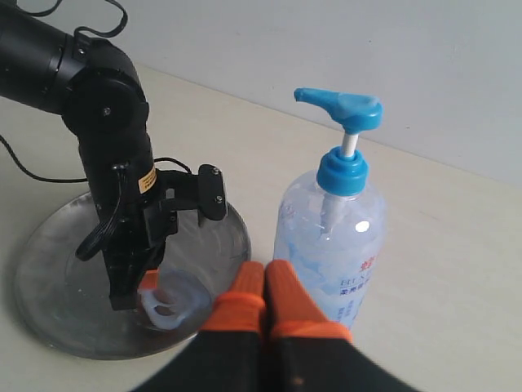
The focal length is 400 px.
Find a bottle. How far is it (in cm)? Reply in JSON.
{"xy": [330, 237], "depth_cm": 29.8}
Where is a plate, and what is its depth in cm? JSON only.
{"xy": [57, 286], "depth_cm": 44.6}
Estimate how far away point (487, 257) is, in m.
0.516
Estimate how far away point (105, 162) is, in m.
0.311
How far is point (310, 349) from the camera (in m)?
0.073
